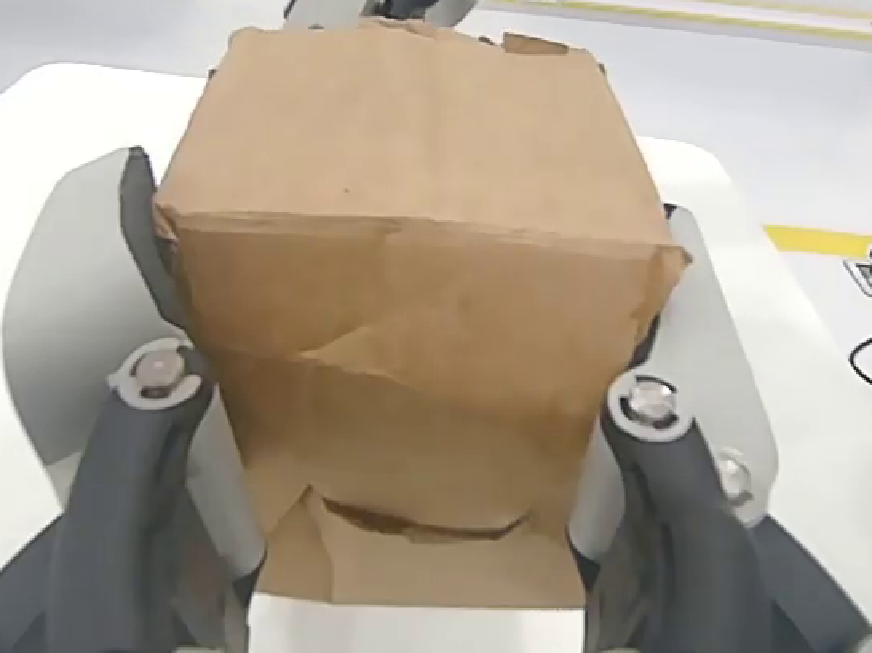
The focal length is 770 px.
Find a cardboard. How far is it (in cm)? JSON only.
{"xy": [422, 238], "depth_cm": 9.5}
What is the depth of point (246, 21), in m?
2.580
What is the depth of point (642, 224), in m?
0.098
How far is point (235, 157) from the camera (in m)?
0.105
